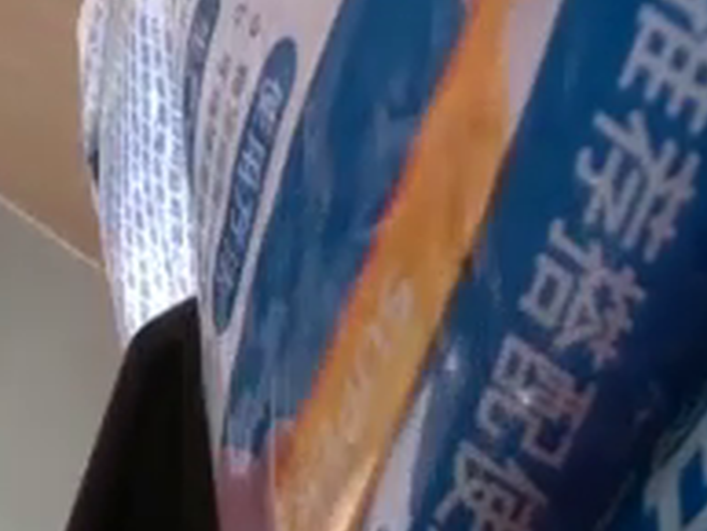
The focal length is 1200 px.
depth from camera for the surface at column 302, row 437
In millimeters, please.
76 mm
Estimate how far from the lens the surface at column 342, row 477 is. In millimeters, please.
70 mm
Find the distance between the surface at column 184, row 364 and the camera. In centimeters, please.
10.2 cm
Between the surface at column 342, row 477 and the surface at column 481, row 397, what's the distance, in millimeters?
12 mm
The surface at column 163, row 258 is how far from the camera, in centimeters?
11.7 cm
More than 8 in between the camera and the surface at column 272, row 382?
Nope
